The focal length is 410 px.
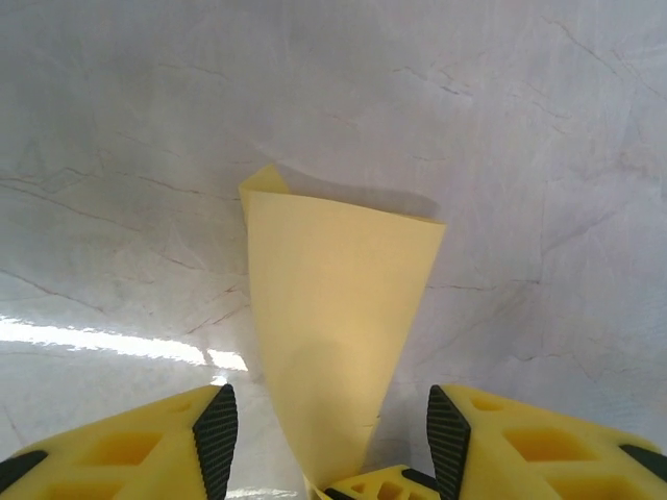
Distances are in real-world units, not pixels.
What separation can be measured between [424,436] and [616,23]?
226 mm

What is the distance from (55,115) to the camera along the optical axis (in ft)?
0.332

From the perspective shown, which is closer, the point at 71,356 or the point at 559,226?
the point at 71,356

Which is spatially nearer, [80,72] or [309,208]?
[80,72]

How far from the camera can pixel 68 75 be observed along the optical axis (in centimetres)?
10.0

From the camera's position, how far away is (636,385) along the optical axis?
0.350 meters

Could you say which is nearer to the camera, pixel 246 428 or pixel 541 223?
pixel 246 428

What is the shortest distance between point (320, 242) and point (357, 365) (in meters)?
0.062

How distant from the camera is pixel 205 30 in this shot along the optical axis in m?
0.111

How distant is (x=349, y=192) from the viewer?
149 millimetres

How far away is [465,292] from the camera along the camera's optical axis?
19.9cm

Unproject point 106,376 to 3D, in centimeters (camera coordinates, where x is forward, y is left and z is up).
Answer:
(12.9, 7.0, -4.0)

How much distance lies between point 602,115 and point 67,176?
23.6cm

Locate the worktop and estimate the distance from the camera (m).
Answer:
[541, 125], 0.187 m

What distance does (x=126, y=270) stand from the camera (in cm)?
12.1

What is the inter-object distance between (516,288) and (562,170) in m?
0.064

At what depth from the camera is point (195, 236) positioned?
0.128 metres

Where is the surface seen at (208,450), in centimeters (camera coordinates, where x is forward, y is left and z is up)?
(7.5, 2.2, -3.7)
